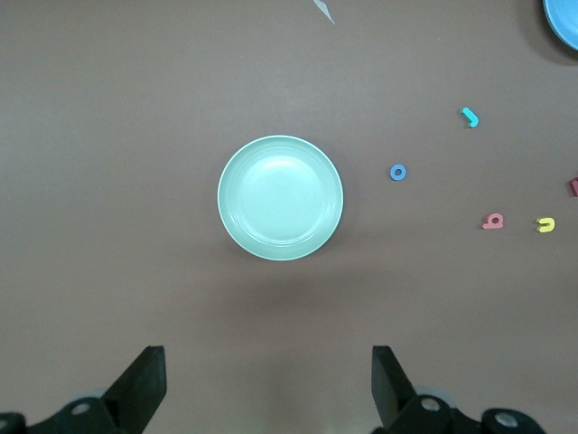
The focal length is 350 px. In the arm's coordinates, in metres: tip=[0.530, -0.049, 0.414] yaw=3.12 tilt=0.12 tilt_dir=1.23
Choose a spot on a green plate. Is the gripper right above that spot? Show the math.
Green plate: pixel (280, 196)
Spot straight below the gripper: (295, 206)
Offset right in the picture ≈ -0.024 m
Offset up in the picture ≈ 0.016 m
Picture right, in the arm's axes = (cos(yaw), sin(yaw)) = (cos(3.12), sin(3.12)) = (-1.000, 0.022)
Picture up, in the arm's axes = (-sin(yaw), cos(yaw)) = (-0.022, -1.000)
Move = offset right × picture right + offset up × picture up = -0.024 × (-1.000, 0.022) + 0.016 × (-0.022, -1.000) = (0.024, -0.017) m
New position = tip + move = (0.530, -0.049) + (0.024, -0.017) = (0.554, -0.066) m
Distance to move = √(0.024² + (-0.017)²) = 0.029 m
Lined up (within 0.02 m)? 0.029 ≥ 0.02, so no
